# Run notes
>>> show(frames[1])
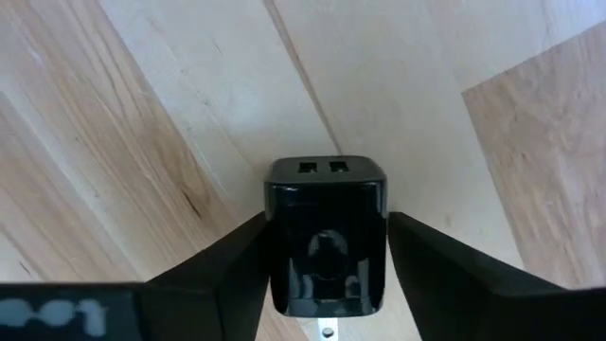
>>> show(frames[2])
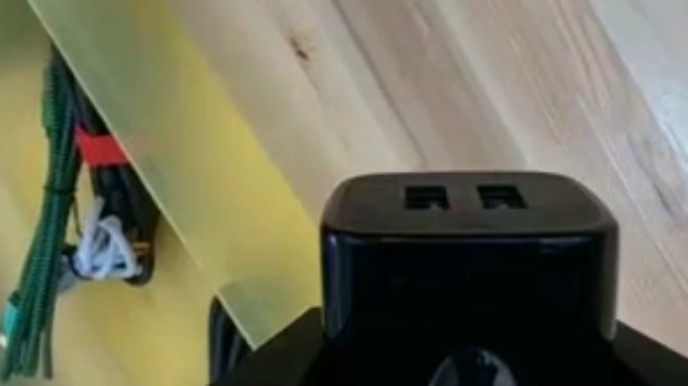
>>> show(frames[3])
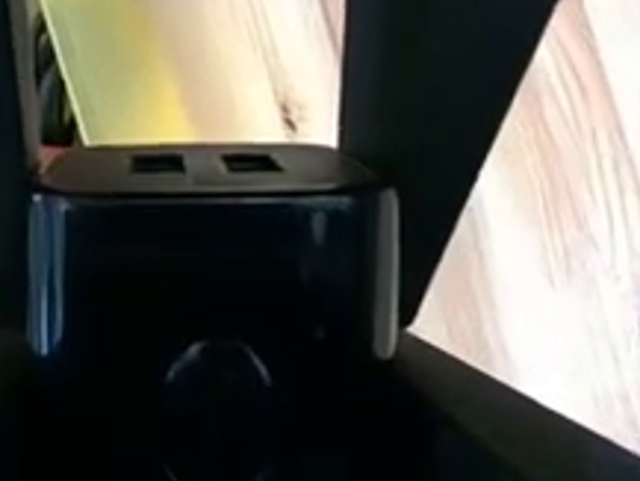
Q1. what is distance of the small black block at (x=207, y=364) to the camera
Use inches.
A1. 2.9

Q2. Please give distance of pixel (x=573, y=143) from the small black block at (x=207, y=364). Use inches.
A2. 9.5

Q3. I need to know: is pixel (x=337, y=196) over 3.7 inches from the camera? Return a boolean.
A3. False

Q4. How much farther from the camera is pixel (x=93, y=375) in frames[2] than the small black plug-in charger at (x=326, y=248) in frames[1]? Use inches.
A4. 12.4

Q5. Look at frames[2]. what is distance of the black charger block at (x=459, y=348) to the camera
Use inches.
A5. 2.9

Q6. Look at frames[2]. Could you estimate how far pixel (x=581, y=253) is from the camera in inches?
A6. 2.8

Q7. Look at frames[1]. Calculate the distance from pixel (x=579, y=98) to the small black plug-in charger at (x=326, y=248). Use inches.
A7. 3.6

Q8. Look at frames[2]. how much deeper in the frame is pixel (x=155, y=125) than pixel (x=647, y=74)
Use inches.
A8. 2.1

